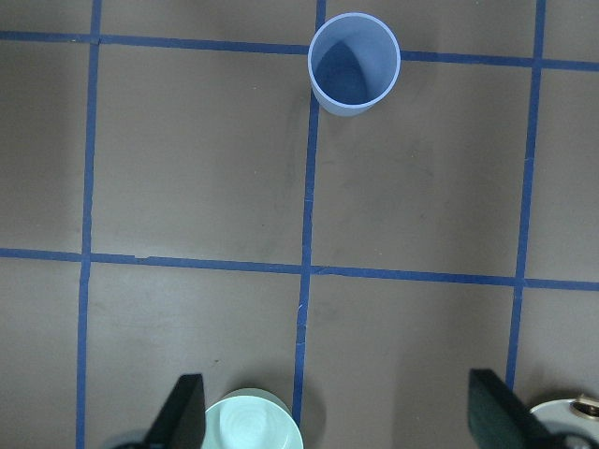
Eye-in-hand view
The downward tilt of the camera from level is 86 deg.
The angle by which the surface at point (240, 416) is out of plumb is 87 deg.
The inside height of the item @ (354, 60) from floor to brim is 10.4 cm.
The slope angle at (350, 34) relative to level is 84 deg.
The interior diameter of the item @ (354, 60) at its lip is 7.3 cm.
